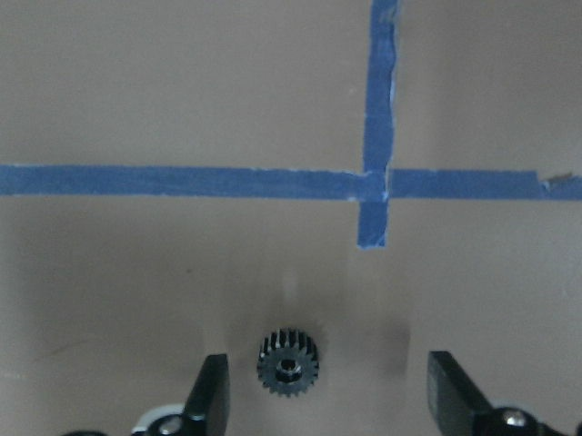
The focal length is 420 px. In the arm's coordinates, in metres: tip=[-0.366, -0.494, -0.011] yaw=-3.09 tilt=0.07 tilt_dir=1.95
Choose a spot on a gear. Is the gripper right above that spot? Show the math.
Gear: pixel (287, 367)
Going straight down, the gripper lands at: (326, 370)
Gap right in the picture ≈ -0.014 m
Gap up in the picture ≈ 0.007 m
Picture right, in the arm's axes = (cos(yaw), sin(yaw)) = (cos(-3.09), sin(-3.09)) = (-0.999, -0.052)
Picture up, in the arm's axes = (-sin(yaw), cos(yaw)) = (0.052, -0.999)
Move = gap right × picture right + gap up × picture up = -0.014 × (-0.999, -0.052) + 0.007 × (0.052, -0.999) = (0.014, -0.006) m
Target = tip + move = (-0.366, -0.494) + (0.014, -0.006) = (-0.352, -0.500) m
Length of the move = √(0.014² + (-0.006)²) = 0.015 m
Lined up (within 0.02 m)? 0.015 < 0.02, so yes
